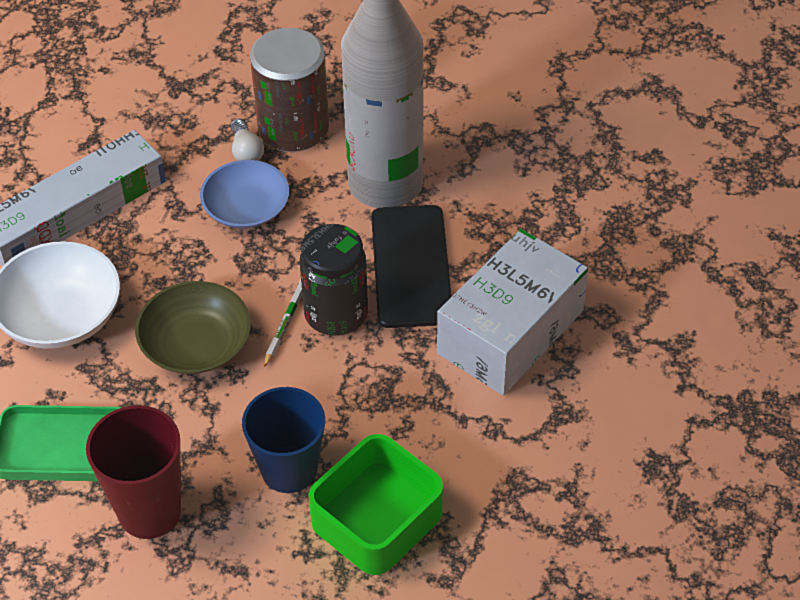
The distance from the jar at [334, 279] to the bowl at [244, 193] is 0.22 m.
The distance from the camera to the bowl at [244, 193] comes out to 1.66 m.
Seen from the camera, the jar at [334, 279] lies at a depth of 1.48 m.
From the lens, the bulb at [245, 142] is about 1.66 m away.
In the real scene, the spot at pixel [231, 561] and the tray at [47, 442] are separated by 0.21 m, point to point.
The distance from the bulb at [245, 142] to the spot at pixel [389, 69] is 0.22 m.
